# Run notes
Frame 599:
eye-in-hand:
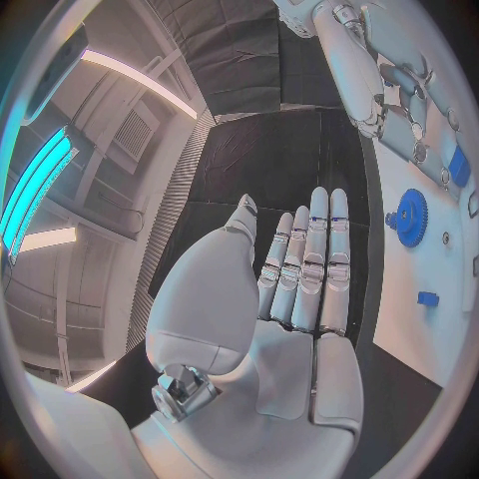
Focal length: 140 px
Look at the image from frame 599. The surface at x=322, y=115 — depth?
29.5 in
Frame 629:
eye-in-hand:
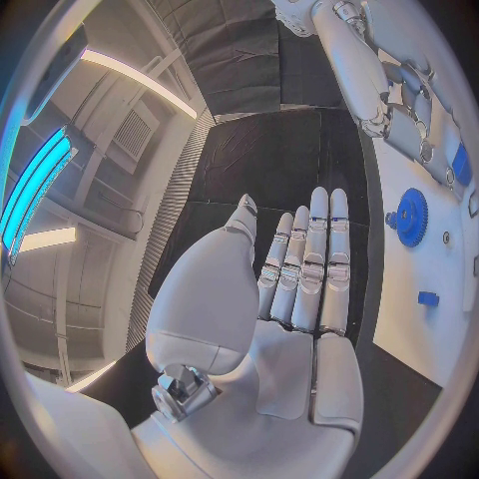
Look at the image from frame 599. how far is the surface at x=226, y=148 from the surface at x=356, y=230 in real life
42.4 in
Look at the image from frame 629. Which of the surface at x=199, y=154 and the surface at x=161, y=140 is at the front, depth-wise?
the surface at x=199, y=154
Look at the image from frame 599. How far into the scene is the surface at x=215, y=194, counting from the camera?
38.5 in
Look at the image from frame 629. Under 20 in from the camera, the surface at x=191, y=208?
no
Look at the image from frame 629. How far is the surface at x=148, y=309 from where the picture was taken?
40.1 in
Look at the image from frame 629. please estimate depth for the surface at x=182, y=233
39.9 in
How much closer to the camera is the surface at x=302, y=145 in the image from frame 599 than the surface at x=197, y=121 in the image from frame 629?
35.1 in
